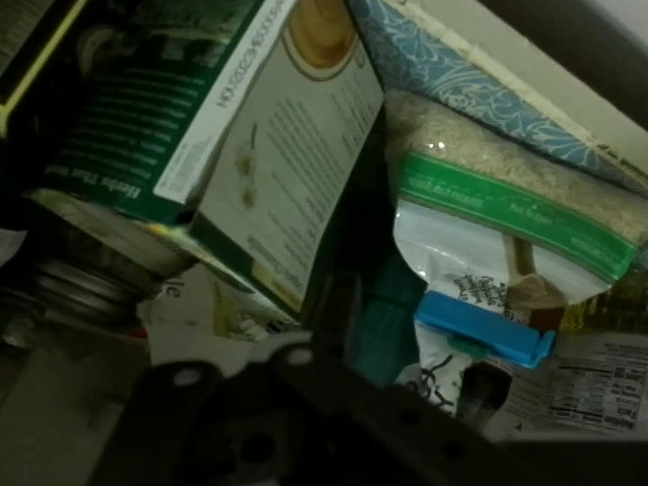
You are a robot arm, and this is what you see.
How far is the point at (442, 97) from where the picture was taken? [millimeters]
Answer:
It's about 259 mm away.
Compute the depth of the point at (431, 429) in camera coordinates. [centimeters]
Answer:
9 cm.
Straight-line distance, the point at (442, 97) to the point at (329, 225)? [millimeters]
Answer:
roughly 72 mm
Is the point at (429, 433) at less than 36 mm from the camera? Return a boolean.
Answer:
false
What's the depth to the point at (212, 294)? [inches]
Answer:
10 in or so.
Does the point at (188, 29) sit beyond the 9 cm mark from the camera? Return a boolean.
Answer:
true
